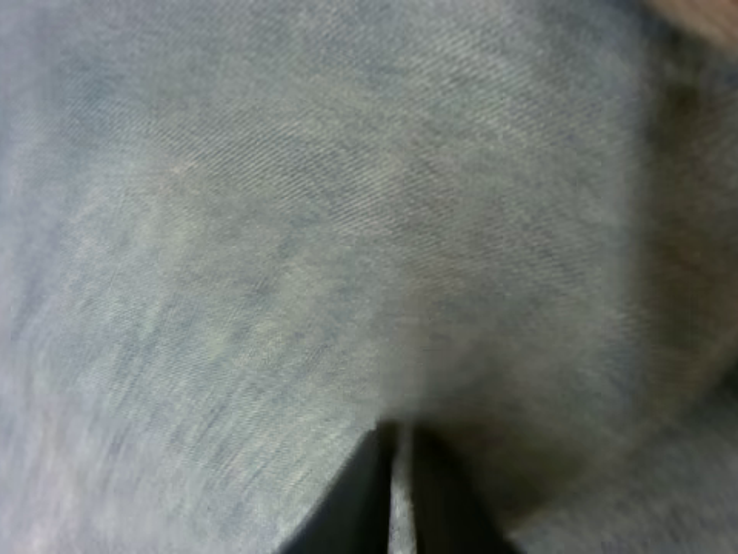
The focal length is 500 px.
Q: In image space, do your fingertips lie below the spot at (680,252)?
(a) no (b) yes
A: (b) yes
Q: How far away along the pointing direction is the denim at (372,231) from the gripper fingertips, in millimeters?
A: 7 millimeters.
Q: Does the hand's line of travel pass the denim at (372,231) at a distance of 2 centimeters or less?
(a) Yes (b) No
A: (b) No
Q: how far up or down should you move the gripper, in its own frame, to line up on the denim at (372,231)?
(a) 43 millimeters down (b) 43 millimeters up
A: (b) 43 millimeters up
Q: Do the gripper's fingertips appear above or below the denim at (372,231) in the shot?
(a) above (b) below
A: (b) below
